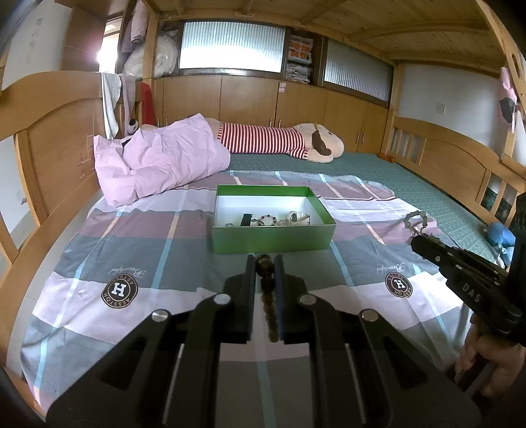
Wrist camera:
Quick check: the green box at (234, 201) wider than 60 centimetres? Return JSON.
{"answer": false}
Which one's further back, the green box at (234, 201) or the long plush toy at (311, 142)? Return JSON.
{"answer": "long plush toy"}
